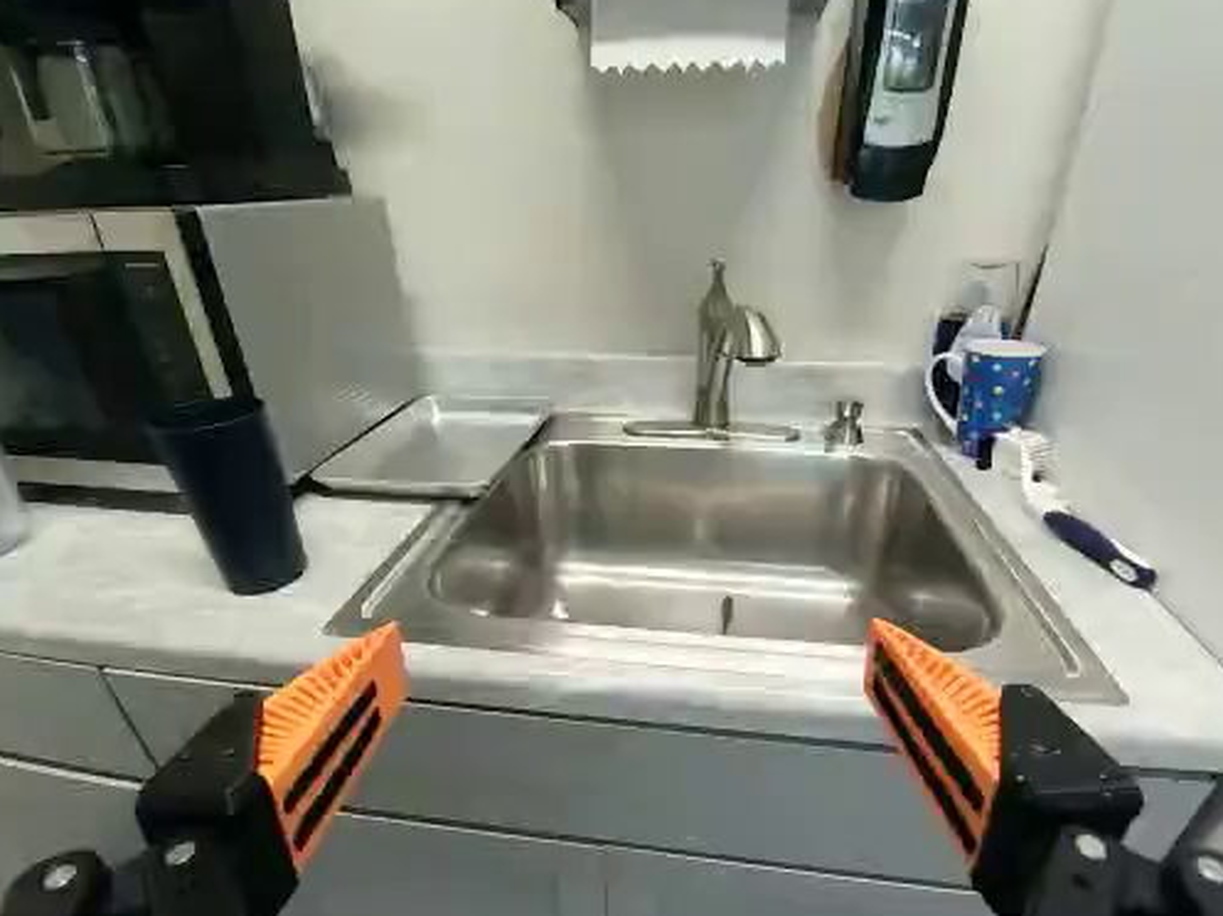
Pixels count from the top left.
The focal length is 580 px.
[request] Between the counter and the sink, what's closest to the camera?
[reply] the counter
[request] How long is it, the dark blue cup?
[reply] approximately 18 cm
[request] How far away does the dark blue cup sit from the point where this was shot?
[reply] approximately 50 cm
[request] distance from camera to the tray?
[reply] approximately 84 cm
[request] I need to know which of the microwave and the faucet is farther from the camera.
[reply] the faucet
